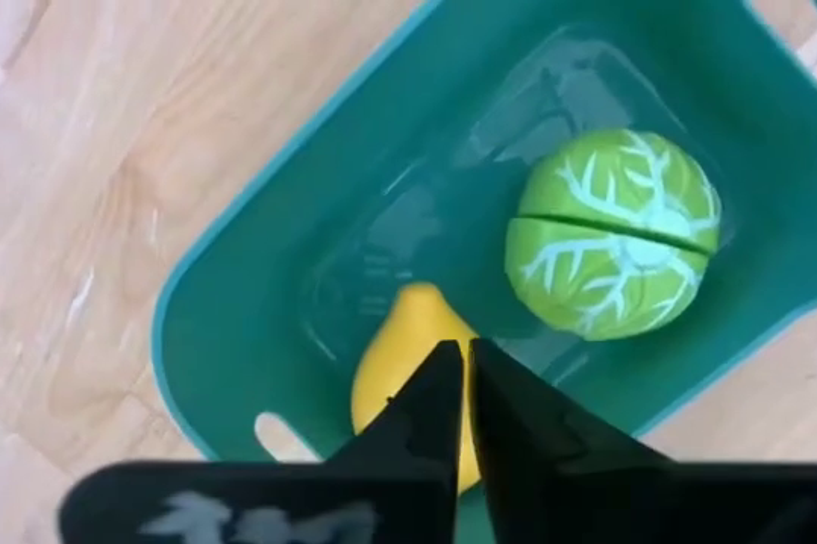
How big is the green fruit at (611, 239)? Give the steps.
True size ≈ 4.8 cm
Edge pixels: (571, 329), (658, 137)
Size in the image = √((658 − 571)² + (329 − 137)²) = 211 px
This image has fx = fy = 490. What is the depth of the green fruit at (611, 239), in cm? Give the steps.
Distance = focal length × true size / size in the image = 490 × 4.8 / 211 = 11.1 cm
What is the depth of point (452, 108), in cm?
14.3
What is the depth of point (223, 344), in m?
0.122
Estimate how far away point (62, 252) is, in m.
0.169
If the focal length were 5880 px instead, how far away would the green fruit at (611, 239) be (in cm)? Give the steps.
Distance = focal length × true size / size in the image = 5880 × 4.8 / 211 = 133.8 cm
